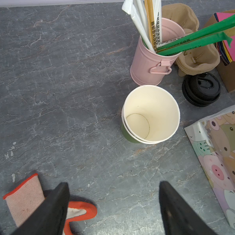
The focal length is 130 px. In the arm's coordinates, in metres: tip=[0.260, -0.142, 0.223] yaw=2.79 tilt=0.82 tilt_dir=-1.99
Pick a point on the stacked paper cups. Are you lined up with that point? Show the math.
Stacked paper cups: at (149, 114)
Spot straight below the gripper: (103, 173)
Gap right in the picture ≈ 0.096 m
Gap up in the picture ≈ 0.114 m
Picture right, in the arm's axes = (cos(yaw), sin(yaw)) = (cos(2.79), sin(2.79)) = (-0.939, 0.344)
Picture up, in the arm's axes = (-sin(yaw), cos(yaw)) = (-0.344, -0.939)
Move = gap right × picture right + gap up × picture up = 0.096 × (-0.939, 0.344) + 0.114 × (-0.344, -0.939) = (-0.129, -0.074) m
Goal = tip + move = (0.260, -0.142) + (-0.129, -0.074) = (0.131, -0.216) m
Distance to move = √((-0.129)² + (-0.074)²) = 0.149 m
Lined up (within 0.02 m)? 0.149 ≥ 0.02, so no
